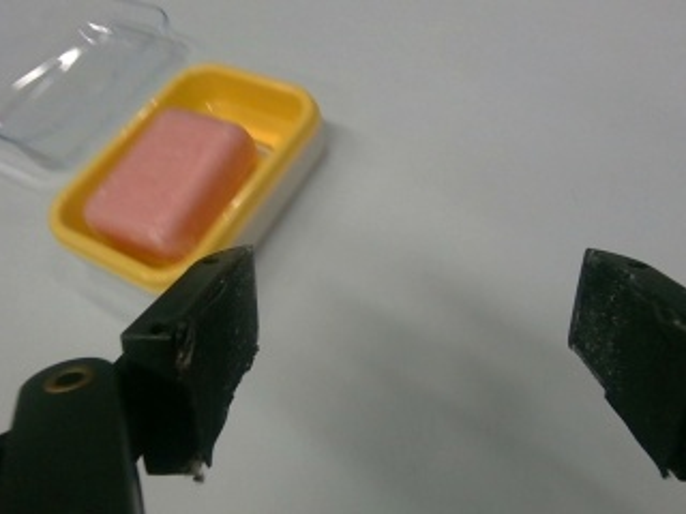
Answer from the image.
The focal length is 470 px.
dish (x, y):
(284, 108)
